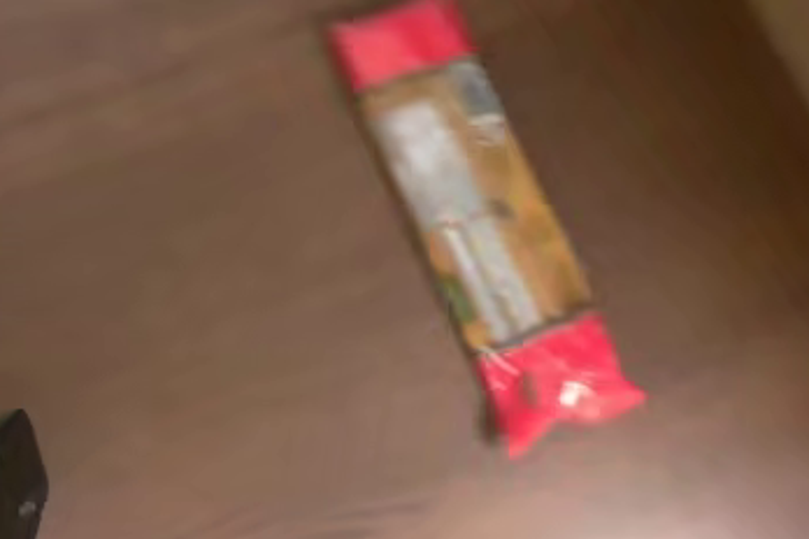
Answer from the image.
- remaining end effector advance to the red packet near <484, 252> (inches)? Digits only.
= 13
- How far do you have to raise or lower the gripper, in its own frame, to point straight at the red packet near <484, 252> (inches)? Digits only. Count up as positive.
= -6
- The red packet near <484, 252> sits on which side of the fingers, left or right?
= right
